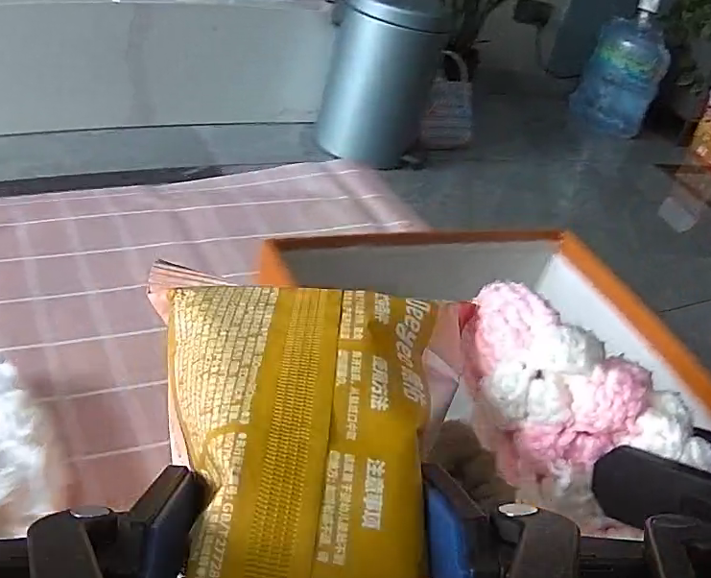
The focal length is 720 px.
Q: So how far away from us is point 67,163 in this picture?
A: 55.3 in.
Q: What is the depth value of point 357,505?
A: 4.7 in.
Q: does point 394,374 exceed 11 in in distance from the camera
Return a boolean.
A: False
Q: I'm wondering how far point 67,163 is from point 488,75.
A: 58.6 in.
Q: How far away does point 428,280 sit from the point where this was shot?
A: 16.8 in.
